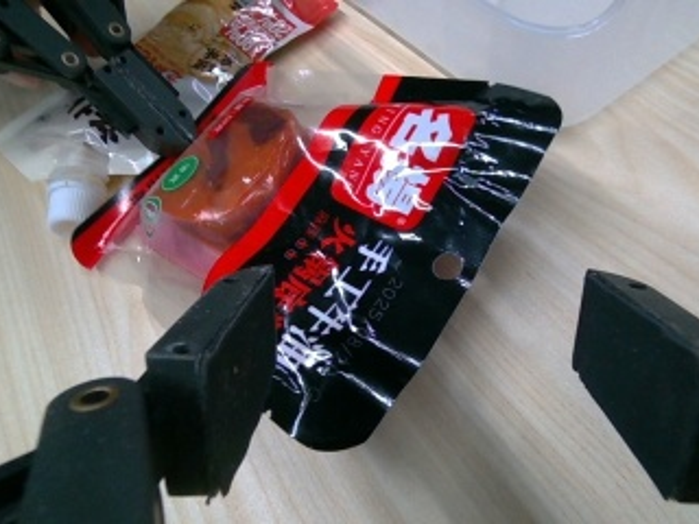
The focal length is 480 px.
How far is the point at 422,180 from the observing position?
0.438 feet

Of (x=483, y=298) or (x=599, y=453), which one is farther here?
(x=483, y=298)

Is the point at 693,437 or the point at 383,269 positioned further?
the point at 383,269

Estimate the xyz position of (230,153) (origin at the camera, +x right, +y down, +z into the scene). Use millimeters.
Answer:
(-41, -37, 167)

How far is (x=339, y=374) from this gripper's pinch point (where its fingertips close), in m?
0.03

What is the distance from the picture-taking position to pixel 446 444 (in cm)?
13.6

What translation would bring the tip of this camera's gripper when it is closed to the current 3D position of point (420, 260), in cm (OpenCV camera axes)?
(0.3, -0.7, 1.6)

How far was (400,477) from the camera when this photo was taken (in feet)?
0.44

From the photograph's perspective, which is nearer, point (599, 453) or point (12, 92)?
point (599, 453)

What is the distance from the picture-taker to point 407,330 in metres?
0.12

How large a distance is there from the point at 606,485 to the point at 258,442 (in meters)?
0.10

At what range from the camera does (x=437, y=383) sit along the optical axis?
0.475ft

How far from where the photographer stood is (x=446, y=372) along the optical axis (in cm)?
14.6

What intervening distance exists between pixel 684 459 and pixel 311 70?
0.21m

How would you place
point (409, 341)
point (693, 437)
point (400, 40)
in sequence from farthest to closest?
point (400, 40) > point (409, 341) > point (693, 437)

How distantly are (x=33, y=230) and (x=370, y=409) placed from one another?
0.18 m

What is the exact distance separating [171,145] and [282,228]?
0.254 feet

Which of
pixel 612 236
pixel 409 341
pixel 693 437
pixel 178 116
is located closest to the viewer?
pixel 693 437

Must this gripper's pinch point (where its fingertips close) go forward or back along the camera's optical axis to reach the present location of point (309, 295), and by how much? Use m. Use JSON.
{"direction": "forward", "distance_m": 0.021}

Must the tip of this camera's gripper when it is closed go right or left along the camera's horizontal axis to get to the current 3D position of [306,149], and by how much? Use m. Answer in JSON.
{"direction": "left", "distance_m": 0.029}

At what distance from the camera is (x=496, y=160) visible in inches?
5.06

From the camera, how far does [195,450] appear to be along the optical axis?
6.7 cm

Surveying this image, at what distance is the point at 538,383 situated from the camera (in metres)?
0.14

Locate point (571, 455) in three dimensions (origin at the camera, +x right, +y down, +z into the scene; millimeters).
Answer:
(61, 53, 127)

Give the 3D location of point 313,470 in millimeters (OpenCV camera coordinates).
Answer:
(-10, 62, 141)

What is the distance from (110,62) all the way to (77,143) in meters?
0.04

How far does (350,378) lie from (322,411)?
1.1 centimetres
